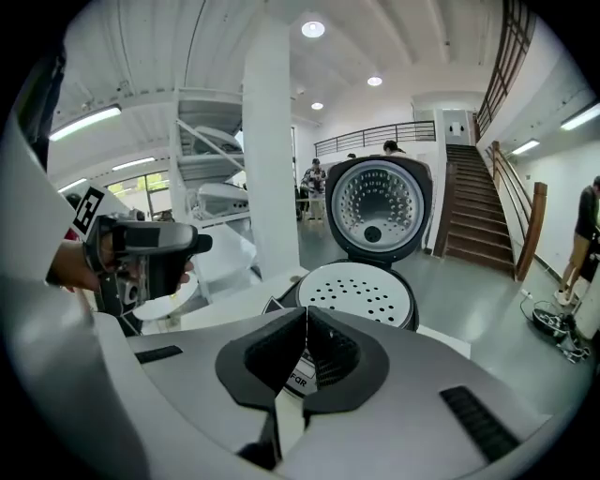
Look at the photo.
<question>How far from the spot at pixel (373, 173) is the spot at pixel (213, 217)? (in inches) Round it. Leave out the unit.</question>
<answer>37</answer>
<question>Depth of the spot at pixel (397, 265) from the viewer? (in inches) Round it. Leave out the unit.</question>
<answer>63</answer>
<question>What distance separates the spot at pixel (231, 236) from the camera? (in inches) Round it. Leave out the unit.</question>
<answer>69</answer>
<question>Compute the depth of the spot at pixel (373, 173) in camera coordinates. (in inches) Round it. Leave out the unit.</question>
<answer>11</answer>
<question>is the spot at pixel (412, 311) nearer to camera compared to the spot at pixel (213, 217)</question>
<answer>Yep.</answer>
